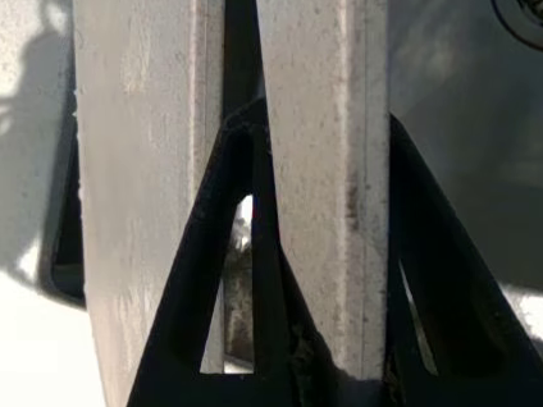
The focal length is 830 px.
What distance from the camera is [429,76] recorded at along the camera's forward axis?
2.086 feet

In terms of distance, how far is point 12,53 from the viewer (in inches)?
22.43

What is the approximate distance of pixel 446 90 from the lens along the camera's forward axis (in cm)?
63.0

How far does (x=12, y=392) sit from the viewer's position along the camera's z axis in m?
0.562

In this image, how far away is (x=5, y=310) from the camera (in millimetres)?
569

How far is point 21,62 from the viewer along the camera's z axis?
56.5 centimetres

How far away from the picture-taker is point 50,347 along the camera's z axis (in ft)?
1.781

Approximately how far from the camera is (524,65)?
23.66 inches
